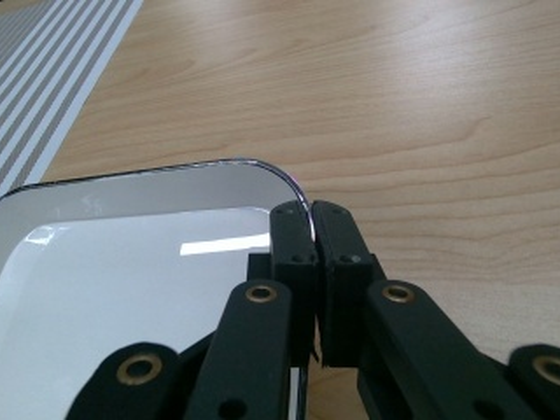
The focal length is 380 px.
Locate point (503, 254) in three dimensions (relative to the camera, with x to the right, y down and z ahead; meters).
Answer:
(0.085, 0.017, 0.145)

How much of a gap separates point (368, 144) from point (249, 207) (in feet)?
0.226

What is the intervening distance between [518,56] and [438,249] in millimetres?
124

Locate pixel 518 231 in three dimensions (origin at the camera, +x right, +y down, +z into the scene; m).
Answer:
(0.093, 0.008, 0.148)

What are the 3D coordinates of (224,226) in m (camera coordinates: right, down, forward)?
(-0.026, 0.008, 0.179)

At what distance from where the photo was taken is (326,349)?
0.263ft

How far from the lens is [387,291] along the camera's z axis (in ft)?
0.238

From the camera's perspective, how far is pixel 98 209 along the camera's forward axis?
0.196m

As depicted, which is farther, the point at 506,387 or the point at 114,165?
the point at 114,165

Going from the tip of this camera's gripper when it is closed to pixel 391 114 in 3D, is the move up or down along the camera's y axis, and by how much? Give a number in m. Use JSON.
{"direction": "up", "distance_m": 0.057}

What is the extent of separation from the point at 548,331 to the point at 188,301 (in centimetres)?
13.4

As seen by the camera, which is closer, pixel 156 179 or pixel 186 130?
pixel 156 179

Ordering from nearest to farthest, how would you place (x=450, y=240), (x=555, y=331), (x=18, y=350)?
(x=555, y=331) → (x=450, y=240) → (x=18, y=350)

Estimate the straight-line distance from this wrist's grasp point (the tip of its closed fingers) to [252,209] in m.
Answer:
0.071

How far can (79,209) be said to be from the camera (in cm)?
19.7

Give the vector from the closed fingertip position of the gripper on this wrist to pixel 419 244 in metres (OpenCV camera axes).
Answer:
(0.049, 0.008, 0.044)

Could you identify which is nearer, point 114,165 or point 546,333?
point 546,333

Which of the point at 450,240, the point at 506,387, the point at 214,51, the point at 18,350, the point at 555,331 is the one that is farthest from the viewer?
the point at 214,51

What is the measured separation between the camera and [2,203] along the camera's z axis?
0.626 feet

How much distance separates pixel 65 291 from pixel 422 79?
21.7 cm

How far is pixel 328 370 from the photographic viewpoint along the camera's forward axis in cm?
13.5

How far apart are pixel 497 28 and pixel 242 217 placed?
18.2 cm

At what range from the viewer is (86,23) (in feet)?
1.293

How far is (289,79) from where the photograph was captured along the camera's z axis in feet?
0.797

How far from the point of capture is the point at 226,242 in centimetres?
17.5

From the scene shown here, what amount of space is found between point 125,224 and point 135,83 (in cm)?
15.0

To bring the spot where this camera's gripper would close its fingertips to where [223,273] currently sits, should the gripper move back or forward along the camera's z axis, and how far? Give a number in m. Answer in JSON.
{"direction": "forward", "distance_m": 0.054}
